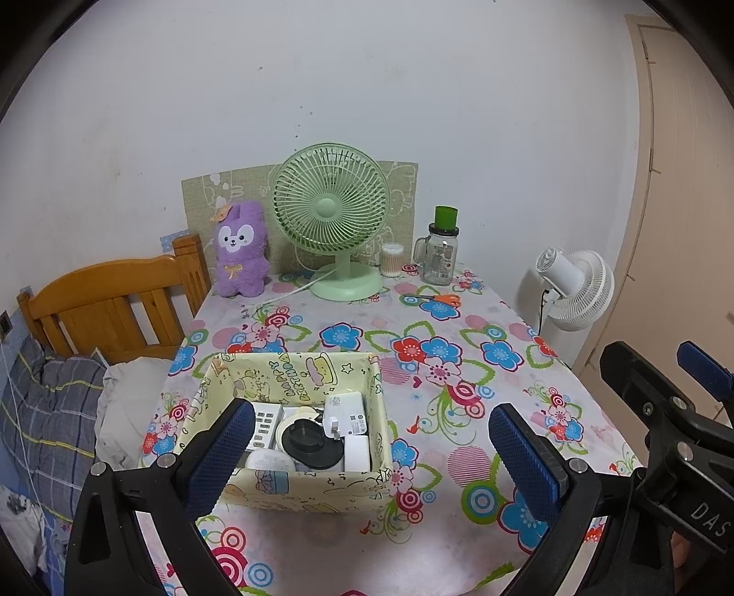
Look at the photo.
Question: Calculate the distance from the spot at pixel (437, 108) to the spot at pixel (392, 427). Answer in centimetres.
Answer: I'd say 71.3 centimeters.

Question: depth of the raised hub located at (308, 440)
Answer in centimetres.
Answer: Estimated at 27.9 centimeters.

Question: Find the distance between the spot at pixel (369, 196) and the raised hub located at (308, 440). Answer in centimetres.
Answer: Close to 38.4 centimeters.

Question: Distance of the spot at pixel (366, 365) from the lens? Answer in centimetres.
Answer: 32.0 centimeters.

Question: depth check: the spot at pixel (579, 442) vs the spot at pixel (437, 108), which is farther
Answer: The spot at pixel (437, 108) is the farther one.

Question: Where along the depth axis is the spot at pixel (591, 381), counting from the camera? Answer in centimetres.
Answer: Roughly 113.6 centimeters.

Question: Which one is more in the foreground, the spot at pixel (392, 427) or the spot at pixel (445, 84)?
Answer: That's the spot at pixel (392, 427).

